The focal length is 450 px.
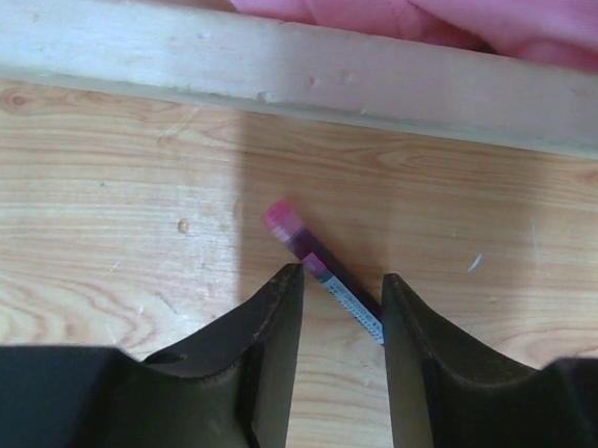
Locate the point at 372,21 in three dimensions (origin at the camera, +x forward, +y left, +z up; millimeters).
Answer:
(99, -17, 45)

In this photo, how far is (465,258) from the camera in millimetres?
151

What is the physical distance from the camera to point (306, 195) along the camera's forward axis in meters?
0.147

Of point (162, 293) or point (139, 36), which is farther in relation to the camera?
point (162, 293)

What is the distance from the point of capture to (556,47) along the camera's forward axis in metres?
0.100

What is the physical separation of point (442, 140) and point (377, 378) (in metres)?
0.087

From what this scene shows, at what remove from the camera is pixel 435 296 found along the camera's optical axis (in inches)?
6.05

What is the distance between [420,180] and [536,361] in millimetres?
83

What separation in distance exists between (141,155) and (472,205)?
0.108 m

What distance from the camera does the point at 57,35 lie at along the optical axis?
8.7 cm

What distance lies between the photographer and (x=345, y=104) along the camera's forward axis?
9.0 centimetres

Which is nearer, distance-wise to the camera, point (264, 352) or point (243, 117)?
point (264, 352)

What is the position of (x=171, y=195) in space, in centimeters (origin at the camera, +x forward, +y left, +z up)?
(14.7, 4.0, 0.9)

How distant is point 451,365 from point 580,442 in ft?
0.135

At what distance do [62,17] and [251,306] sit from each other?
0.226 feet

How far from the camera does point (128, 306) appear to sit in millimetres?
154

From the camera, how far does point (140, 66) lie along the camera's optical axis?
8.9 cm

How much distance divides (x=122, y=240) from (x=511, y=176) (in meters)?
0.130

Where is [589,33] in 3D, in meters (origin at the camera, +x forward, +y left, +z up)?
(0.096, -0.067, 0.044)

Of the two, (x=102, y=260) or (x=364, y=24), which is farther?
(x=102, y=260)

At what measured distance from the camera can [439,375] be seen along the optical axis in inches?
2.46
